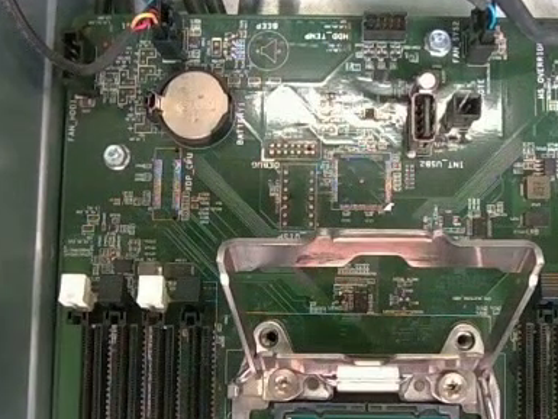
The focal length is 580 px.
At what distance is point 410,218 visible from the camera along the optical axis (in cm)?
16.5

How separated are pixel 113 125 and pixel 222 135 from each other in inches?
1.30

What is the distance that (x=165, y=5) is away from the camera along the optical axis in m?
0.17

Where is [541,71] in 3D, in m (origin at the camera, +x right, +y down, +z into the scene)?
(0.078, -0.041, 0.168)

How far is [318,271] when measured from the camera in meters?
0.17

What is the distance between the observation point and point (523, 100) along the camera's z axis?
16.8 cm

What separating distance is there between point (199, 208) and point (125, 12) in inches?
2.92

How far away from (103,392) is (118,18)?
111mm

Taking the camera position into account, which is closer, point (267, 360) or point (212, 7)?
point (267, 360)

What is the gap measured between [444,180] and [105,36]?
0.11 m

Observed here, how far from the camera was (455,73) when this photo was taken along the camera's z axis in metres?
0.17

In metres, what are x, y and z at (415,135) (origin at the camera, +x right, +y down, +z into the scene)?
(0.037, -0.020, 0.156)

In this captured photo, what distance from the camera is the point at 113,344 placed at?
0.16 m

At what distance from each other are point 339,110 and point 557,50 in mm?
68

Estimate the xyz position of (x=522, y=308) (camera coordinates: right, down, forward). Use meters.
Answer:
(0.070, 0.028, 0.158)

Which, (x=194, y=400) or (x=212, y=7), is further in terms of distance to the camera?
(x=212, y=7)

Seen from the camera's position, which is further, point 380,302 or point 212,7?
point 212,7

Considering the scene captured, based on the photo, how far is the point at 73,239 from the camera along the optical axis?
174mm

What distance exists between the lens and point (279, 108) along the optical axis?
174 millimetres

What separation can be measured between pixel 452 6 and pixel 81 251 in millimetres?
138

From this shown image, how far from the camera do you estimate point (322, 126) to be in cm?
17.2
